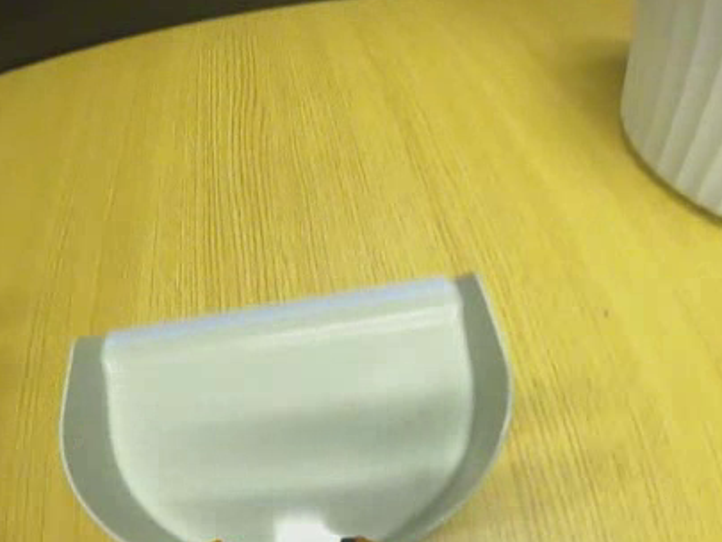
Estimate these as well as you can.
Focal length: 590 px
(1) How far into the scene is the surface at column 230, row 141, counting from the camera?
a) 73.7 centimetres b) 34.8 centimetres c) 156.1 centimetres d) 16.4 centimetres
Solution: b
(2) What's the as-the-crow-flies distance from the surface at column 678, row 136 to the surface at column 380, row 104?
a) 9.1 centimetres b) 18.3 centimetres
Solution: b
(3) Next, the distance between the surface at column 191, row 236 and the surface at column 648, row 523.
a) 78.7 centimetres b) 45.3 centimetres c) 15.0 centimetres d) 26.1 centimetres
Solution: d
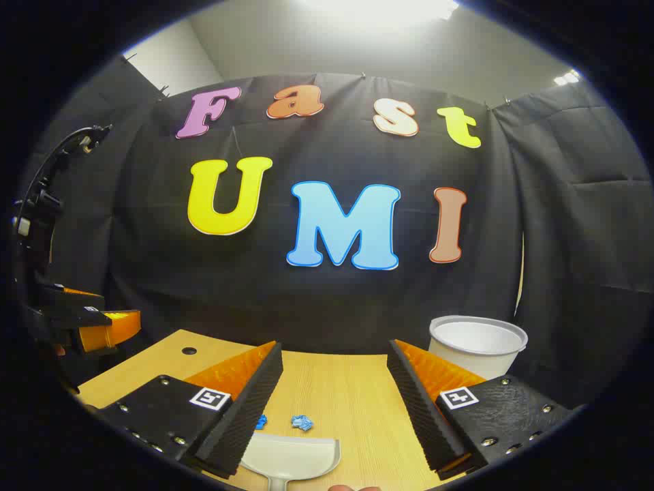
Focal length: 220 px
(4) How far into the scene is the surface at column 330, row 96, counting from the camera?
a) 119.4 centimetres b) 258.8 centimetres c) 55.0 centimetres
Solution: c
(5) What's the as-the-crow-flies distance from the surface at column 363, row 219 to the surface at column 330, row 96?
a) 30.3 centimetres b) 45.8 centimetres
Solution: b
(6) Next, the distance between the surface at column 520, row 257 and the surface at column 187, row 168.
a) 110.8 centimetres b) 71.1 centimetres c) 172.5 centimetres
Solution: a
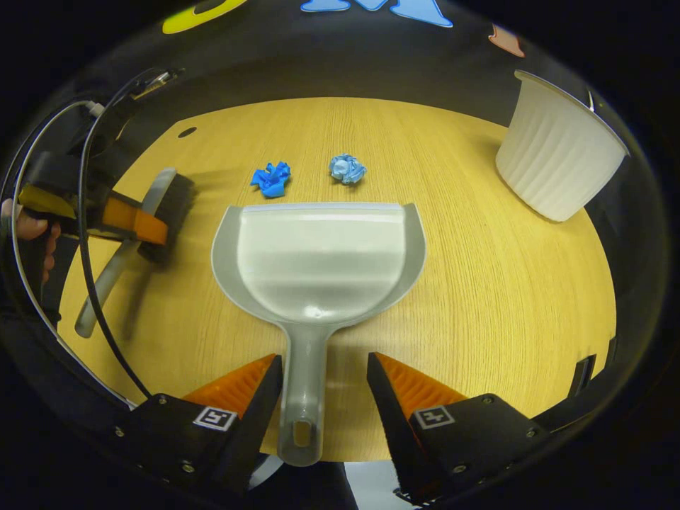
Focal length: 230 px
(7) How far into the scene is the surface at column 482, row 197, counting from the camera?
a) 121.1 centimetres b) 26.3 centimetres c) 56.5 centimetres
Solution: b
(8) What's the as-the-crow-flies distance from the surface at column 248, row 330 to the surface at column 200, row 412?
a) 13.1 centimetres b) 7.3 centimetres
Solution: a
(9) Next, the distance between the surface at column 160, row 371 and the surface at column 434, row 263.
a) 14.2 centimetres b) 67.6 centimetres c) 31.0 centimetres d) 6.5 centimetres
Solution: c
